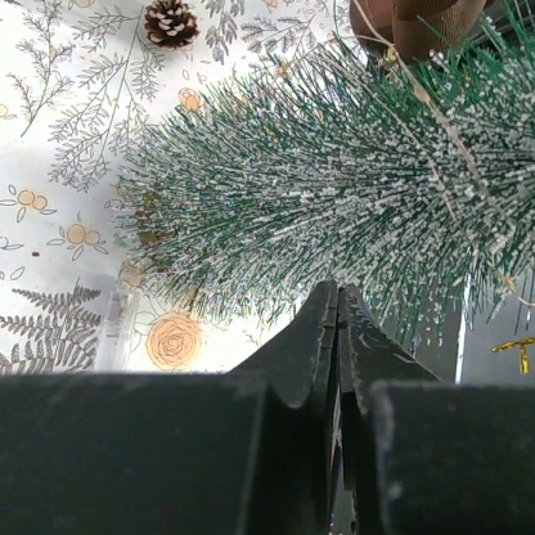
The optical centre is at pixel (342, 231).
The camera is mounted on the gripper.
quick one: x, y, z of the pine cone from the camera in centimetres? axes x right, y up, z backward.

(-12.5, 15.1, -36.2)

